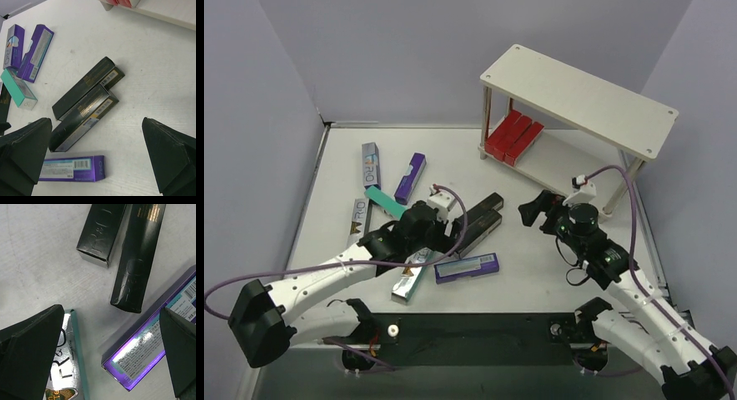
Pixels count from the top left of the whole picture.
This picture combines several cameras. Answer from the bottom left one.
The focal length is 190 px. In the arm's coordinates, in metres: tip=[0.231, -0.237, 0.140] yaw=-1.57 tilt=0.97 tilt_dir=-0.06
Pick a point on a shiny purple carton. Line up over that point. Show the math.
Shiny purple carton: pixel (144, 346)
Spot straight below the gripper: (106, 308)
Error right in the picture ≈ 0.046 m
Error up in the picture ≈ -0.045 m
Picture right, in the arm's axes = (cos(yaw), sin(yaw)) = (cos(-1.57), sin(-1.57)) = (0.001, -1.000)
Picture up, in the arm's axes = (-sin(yaw), cos(yaw)) = (1.000, 0.001)
Move = error right × picture right + error up × picture up = 0.046 × (0.001, -1.000) + (-0.045) × (1.000, 0.001) = (-0.045, -0.046) m
Goal = tip + move = (0.231, -0.237) + (-0.045, -0.046) = (0.186, -0.283) m
Length of the move = √((-0.045)² + (-0.046)²) = 0.064 m
Lined up before the move (within 0.02 m)? 0.064 ≥ 0.02, so no
